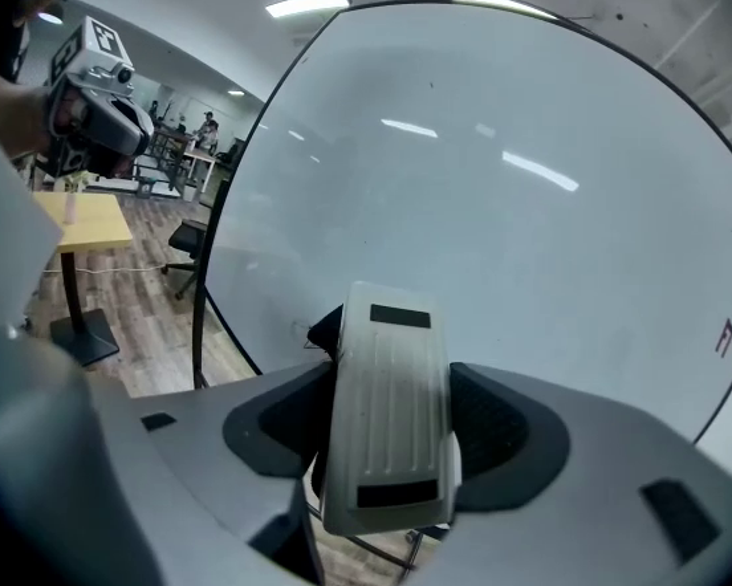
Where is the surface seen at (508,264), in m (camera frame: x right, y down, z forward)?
(0.162, -0.029, 0.195)

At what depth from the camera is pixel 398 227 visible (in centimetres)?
24.9

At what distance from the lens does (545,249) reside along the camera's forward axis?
0.172 meters

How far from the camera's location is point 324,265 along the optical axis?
1.021ft

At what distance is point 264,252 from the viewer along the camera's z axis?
15.02 inches

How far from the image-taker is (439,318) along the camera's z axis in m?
0.117

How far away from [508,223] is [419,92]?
9.38 inches

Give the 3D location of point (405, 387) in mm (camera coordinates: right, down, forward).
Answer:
(20, 51, 103)

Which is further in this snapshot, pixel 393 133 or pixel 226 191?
pixel 226 191

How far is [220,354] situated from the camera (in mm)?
1296

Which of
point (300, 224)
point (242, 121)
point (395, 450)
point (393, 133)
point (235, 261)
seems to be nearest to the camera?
point (395, 450)

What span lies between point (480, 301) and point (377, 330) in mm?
164

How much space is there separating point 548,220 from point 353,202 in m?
0.259

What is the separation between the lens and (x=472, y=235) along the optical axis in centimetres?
20.9

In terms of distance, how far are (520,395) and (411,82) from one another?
0.393 meters

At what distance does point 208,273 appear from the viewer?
53.8 cm

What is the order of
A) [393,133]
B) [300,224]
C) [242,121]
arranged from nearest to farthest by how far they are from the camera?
[393,133] → [300,224] → [242,121]

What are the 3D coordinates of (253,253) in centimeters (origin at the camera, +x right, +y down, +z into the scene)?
(-24.0, -7.8, 40.0)

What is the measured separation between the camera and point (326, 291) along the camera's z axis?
0.314 meters

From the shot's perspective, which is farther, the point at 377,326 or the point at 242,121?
the point at 242,121

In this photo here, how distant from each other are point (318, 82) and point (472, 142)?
35.9 centimetres

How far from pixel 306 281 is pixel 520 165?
0.351 m
